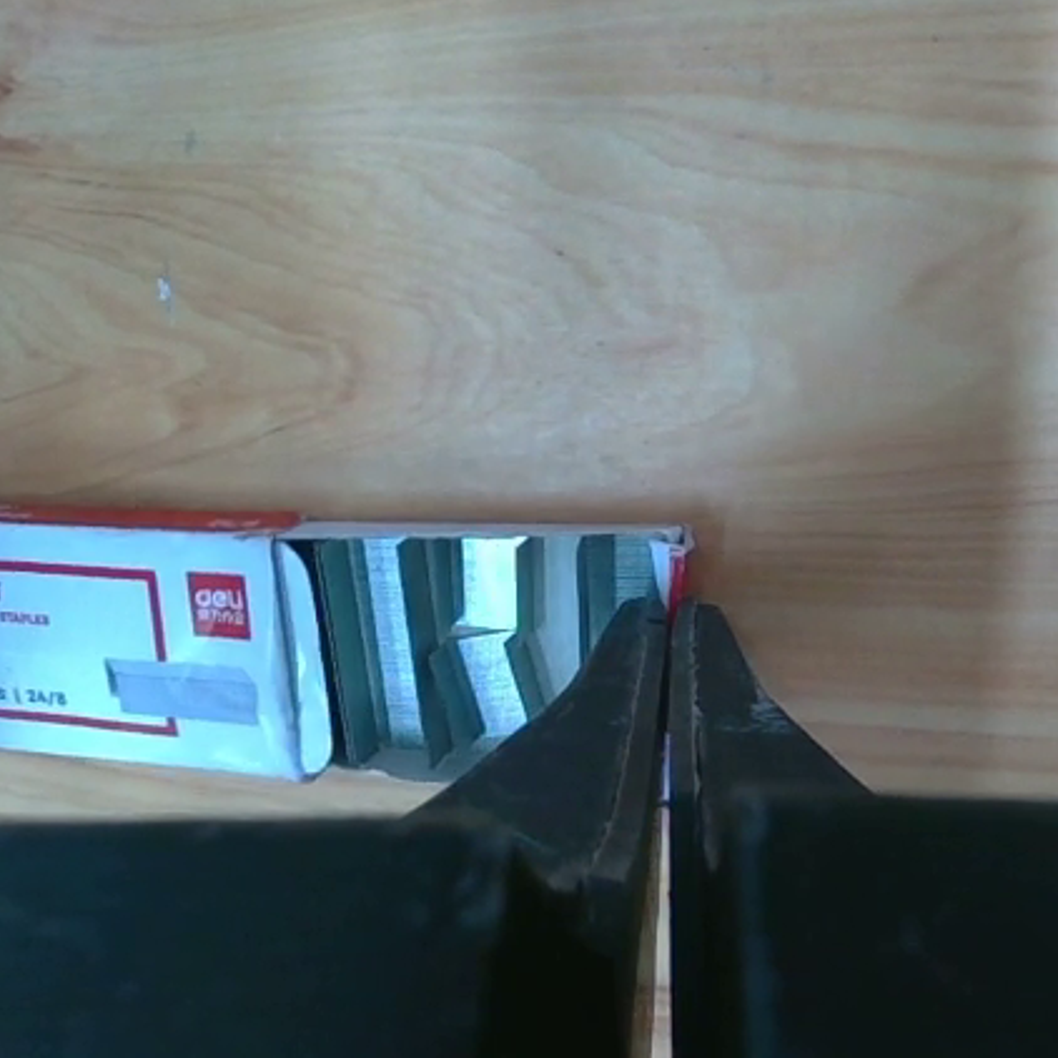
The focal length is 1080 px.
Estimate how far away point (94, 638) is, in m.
0.162
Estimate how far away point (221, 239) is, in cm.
15.4
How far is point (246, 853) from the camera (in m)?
0.034
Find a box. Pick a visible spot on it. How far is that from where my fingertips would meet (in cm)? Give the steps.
Where the fingertips would meet: at (623, 636), depth ≈ 14.9 cm
Box: at (259, 643), depth ≈ 15.6 cm
Ahead = object depth − fingertip depth = 15.6 − 14.9 = 0.7 cm
Right of the fingertips ≈ -5.3 cm
Down from the fingertips ≈ 0.2 cm
Distance = √(ahead² + right² + down²) = √(0.7² + (-5.3)² + 0.2²) = 5.3 cm
